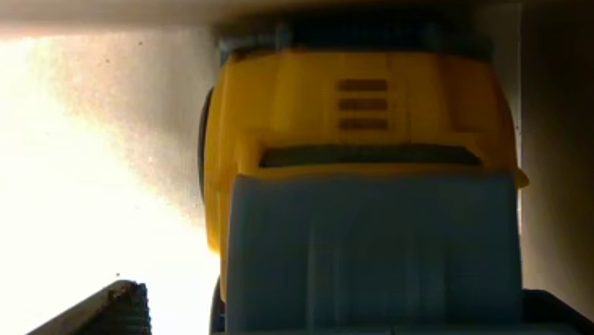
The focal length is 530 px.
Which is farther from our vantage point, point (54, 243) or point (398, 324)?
point (54, 243)

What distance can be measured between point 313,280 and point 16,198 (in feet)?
0.343

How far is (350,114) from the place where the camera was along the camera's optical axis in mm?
83

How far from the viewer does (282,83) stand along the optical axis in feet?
0.287

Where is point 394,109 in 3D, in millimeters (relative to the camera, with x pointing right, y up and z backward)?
(16, 9, -83)

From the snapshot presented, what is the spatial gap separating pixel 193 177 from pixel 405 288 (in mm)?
81

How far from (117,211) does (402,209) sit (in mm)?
94

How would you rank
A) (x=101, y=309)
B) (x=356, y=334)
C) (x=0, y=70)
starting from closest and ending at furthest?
(x=356, y=334), (x=101, y=309), (x=0, y=70)

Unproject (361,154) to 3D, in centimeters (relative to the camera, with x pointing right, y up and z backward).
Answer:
(1.0, 0.2, -8.1)

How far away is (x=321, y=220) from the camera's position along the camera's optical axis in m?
0.070

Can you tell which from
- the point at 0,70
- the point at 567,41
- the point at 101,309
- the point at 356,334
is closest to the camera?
the point at 356,334

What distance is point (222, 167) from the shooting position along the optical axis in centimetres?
8.8

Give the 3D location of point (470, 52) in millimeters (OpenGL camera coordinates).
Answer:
(32, 21, -95)

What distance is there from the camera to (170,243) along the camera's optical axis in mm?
142

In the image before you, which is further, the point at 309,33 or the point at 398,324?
the point at 309,33

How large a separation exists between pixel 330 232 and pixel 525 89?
0.084 m

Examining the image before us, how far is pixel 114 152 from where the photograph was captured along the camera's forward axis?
0.452 ft

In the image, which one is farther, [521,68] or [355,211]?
[521,68]

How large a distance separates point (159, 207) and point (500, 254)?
0.095m

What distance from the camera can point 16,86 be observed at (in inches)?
5.32

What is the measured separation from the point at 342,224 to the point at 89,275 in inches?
3.93

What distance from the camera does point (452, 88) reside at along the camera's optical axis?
8.7cm

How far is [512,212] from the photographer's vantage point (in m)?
0.070
